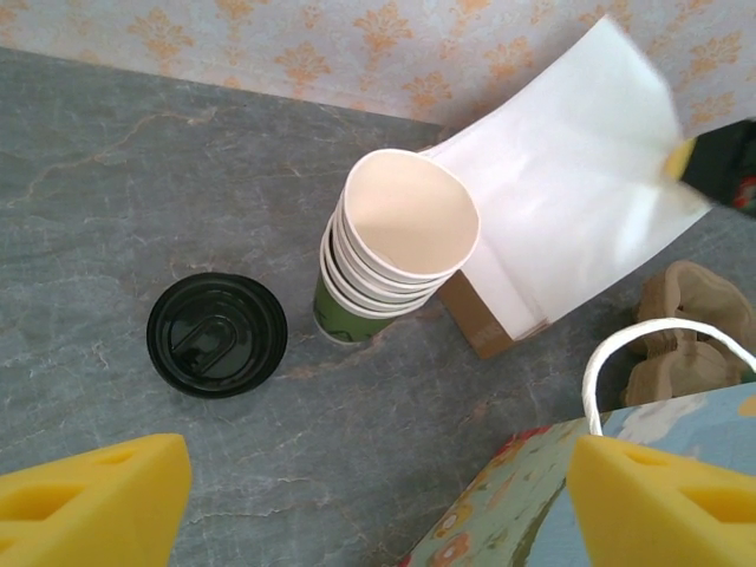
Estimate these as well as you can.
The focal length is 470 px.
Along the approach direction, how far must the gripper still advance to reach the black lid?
Something like 22.3 cm.
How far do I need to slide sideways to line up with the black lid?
It comes to 11.9 cm to the left.
